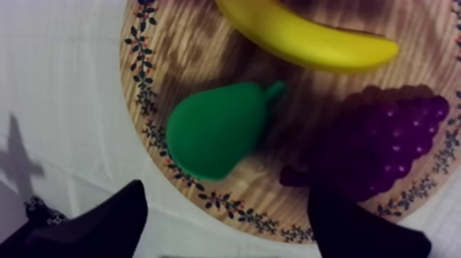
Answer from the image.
End to end, the pear at [216, 130] spans about 78 millimetres.
Side to side, the width of the pear at [216, 130] is about 52 millimetres.
A straight line from the grapes at [391, 137] to the pear at [216, 130] would be 111 millimetres long.
